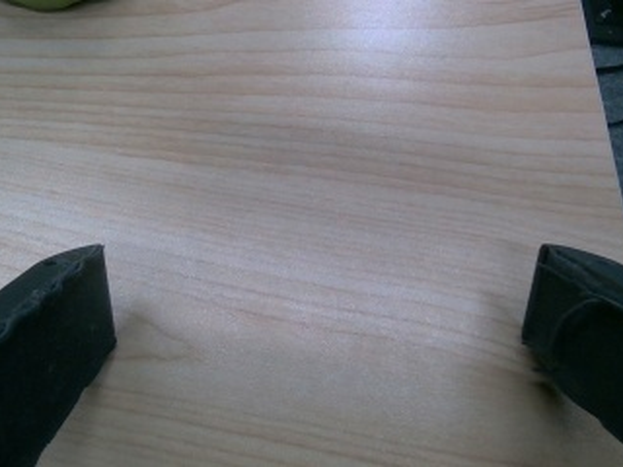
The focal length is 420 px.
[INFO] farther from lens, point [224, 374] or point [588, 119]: point [588, 119]
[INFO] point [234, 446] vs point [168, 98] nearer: point [234, 446]
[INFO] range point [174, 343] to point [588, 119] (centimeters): 13
